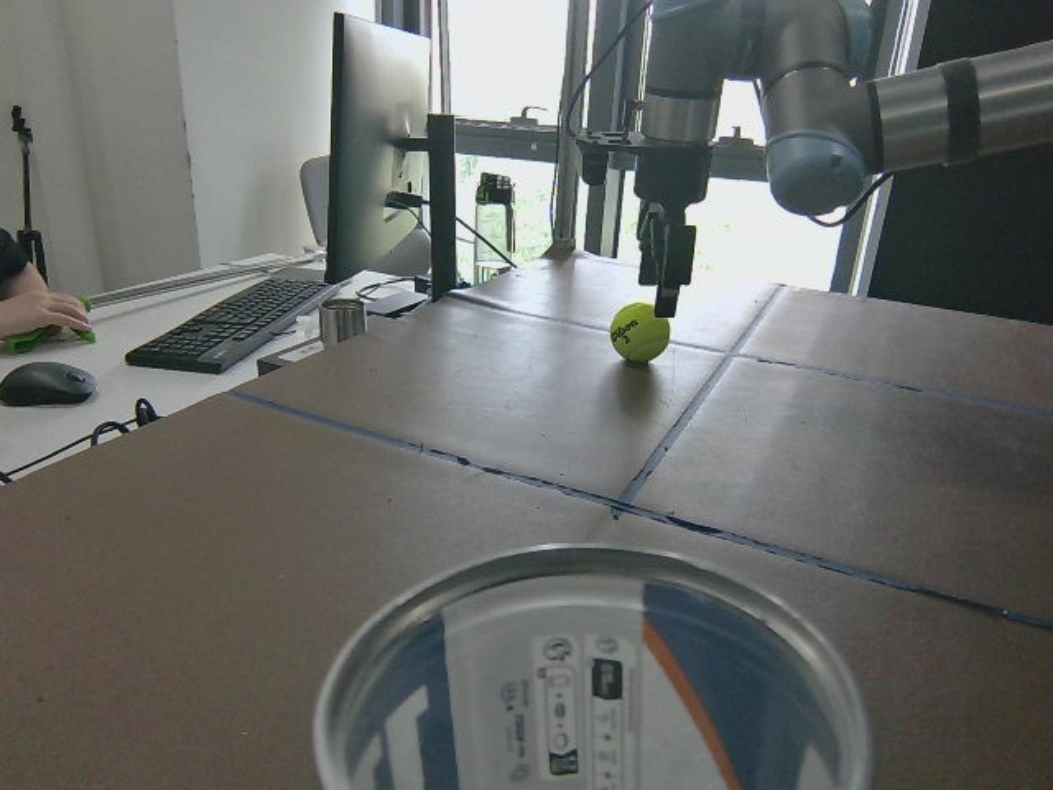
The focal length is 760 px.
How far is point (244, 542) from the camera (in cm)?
50.7
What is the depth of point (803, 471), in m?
0.642
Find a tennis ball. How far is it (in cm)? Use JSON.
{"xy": [637, 333], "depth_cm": 84.2}
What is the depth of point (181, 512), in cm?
53.6
